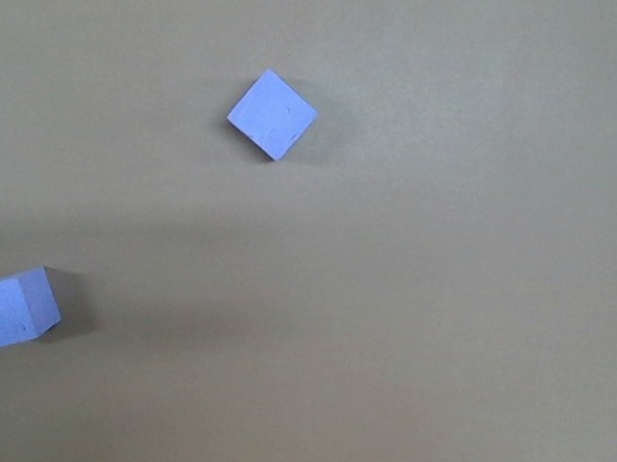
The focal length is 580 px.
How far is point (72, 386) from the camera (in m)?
0.621
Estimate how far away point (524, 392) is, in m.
0.649
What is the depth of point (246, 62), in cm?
56.8
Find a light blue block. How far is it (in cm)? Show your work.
Pixel: (272, 114)
Edge pixels: (246, 92), (298, 137)
Apparent size = √((298 - 246)² + (137 - 92)²) = 69 px
Physical size ≈ 6.2 cm
Distance from the camera = focal length × physical size / apparent size = 580 × 6.2 / 69 = 52.1 cm
